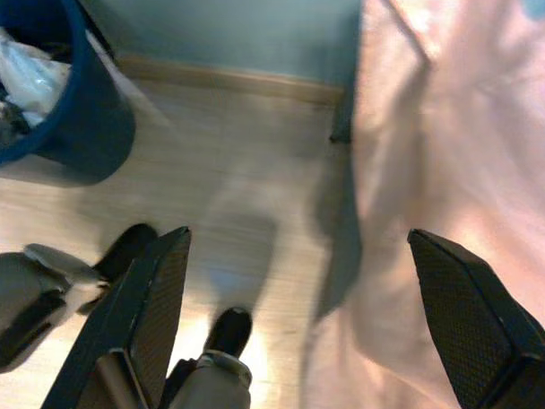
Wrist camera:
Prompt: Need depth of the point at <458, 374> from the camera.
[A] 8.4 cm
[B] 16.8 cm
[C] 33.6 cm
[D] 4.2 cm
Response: [A]

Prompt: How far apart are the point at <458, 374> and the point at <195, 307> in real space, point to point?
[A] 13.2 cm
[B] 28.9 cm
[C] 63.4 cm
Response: [C]

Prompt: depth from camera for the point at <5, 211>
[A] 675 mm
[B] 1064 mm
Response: [A]

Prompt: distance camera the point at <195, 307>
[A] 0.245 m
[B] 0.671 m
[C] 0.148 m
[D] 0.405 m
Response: [B]

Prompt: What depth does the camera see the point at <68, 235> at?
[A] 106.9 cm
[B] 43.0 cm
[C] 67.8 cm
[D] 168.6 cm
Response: [C]

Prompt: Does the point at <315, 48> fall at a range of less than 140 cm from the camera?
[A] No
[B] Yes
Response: [B]

